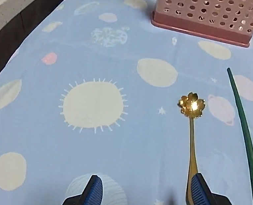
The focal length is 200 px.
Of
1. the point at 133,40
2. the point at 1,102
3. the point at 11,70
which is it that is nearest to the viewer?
the point at 1,102

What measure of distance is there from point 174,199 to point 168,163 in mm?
31

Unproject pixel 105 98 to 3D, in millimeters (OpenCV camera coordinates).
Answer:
(-21, -4, 206)

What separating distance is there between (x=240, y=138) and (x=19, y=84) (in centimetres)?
24.8

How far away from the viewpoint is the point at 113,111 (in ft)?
0.644

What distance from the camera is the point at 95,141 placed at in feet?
0.569

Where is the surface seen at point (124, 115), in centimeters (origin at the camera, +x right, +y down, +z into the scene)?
(-0.2, 1.2, 19.4)

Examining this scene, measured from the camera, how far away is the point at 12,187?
139 mm

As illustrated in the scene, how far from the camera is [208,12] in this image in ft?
0.924

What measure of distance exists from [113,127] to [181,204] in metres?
0.089

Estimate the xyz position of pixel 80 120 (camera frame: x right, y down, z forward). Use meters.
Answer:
(-0.043, 0.017, 0.186)

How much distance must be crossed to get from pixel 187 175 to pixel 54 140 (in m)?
0.119

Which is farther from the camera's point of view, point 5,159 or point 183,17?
point 183,17

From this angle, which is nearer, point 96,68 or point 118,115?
point 118,115

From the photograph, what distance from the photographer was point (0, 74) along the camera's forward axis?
0.743ft

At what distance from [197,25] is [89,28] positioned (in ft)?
0.556

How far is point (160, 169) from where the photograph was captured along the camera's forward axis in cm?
16.0

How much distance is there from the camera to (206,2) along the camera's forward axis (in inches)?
10.79

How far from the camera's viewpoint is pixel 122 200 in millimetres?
142

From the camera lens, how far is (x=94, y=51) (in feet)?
0.831

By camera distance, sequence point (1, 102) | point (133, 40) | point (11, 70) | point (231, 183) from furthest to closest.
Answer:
1. point (133, 40)
2. point (11, 70)
3. point (1, 102)
4. point (231, 183)

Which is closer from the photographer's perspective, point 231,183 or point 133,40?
point 231,183

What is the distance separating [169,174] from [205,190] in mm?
68
